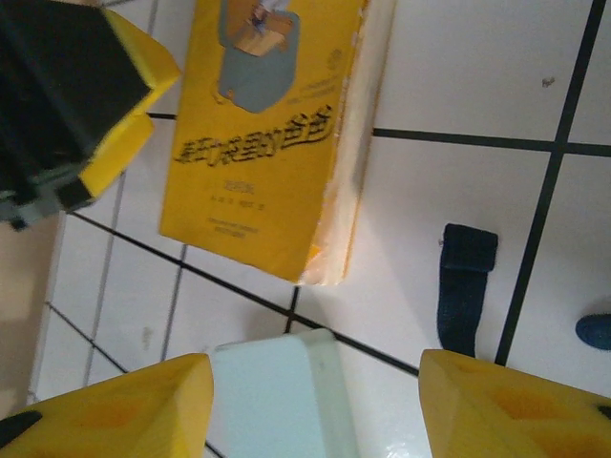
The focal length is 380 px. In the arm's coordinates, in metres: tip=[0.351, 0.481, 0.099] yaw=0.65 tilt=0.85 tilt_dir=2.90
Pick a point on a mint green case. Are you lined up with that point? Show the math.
Mint green case: at (277, 396)
Where the gripper would land if it went straight down: (428, 337)
Offset right in the picture ≈ -0.063 m
Offset up in the picture ≈ -0.027 m
Picture right, in the arm's axes = (cos(yaw), sin(yaw)) = (cos(0.65), sin(0.65)) = (0.796, 0.605)
Picture up, in the arm's axes = (-sin(yaw), cos(yaw)) = (-0.605, 0.796)
Move = offset right * picture right + offset up * picture up = -0.063 * (0.796, 0.605) + (-0.027) * (-0.605, 0.796) = (-0.034, -0.060) m
Target = tip + move = (0.351, 0.481) + (-0.034, -0.060) = (0.317, 0.421) m
Length of the move = sqrt((-0.034)^2 + (-0.060)^2) = 0.069 m
Lined up (within 0.02 m)? 0.069 >= 0.02, so no
